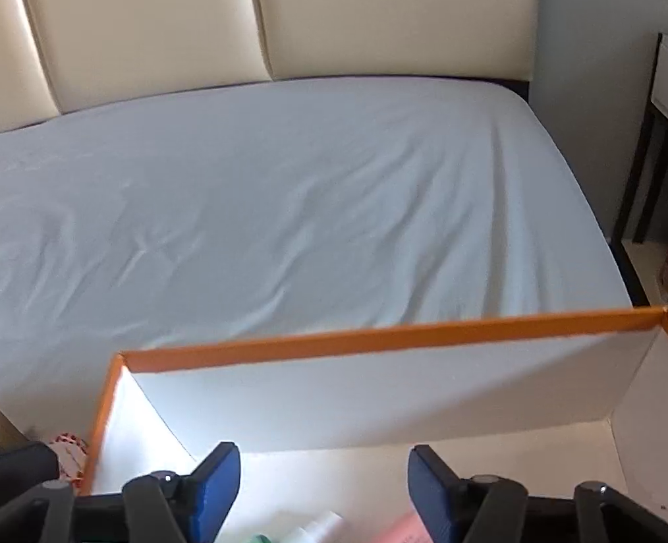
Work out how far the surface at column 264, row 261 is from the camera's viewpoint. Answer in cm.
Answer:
around 46.4 centimetres
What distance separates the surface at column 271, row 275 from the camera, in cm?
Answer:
around 44.7 centimetres
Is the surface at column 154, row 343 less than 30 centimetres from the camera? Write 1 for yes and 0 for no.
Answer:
0
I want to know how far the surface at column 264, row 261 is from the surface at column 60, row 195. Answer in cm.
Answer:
around 39.1 centimetres
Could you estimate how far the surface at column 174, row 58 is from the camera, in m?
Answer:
around 0.825 metres
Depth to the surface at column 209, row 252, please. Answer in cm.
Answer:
around 48.8 centimetres
